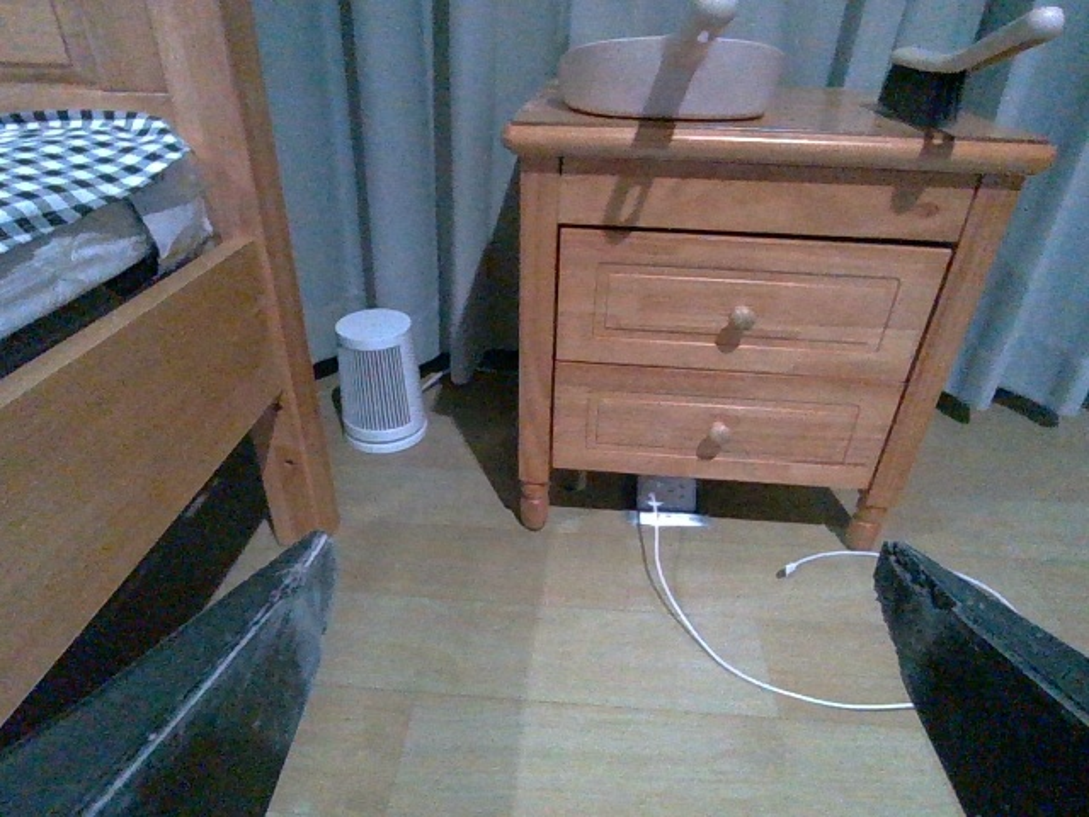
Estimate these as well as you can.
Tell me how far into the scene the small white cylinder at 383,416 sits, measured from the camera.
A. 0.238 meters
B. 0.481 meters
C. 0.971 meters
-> C
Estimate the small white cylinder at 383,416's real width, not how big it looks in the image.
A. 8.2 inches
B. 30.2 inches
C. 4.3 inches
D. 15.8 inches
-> C
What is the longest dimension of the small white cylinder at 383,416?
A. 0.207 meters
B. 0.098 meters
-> A
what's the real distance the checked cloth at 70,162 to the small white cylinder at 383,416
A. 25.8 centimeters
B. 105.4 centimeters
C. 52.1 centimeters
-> C
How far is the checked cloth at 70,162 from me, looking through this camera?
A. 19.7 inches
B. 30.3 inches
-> A
